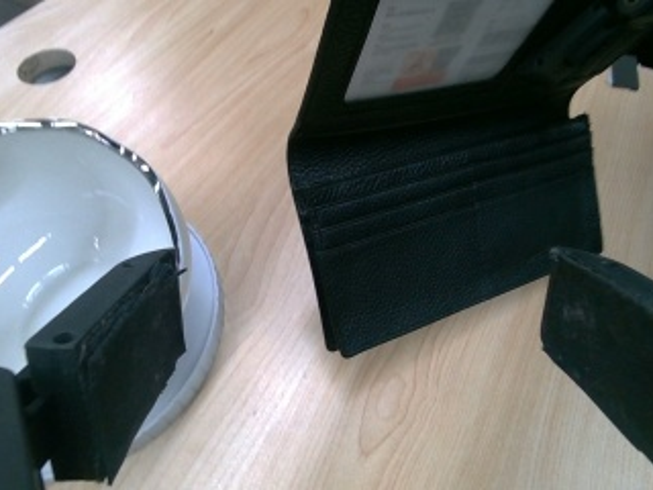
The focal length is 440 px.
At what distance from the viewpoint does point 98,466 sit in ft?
0.218

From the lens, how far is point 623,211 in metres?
0.306

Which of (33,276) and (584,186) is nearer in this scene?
(33,276)

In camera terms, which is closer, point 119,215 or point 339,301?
point 339,301

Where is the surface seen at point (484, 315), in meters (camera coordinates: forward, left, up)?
(0.263, -0.093, -0.041)

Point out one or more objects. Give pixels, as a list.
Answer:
- clear card window (437, 39)

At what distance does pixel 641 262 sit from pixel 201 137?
0.315 m

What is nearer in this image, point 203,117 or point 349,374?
point 349,374

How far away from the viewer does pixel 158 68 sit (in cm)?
38.1

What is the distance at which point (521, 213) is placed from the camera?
0.814 feet

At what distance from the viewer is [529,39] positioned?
0.185 m

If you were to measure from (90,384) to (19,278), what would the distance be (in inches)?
8.63

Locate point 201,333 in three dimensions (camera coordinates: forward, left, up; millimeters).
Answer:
(239, 68, -48)

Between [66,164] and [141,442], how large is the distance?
14.3 centimetres

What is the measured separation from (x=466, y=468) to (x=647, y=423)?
0.169 metres

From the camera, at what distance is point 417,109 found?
0.204 m

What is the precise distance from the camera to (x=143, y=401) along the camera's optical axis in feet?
0.262

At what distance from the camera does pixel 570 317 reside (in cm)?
9.0
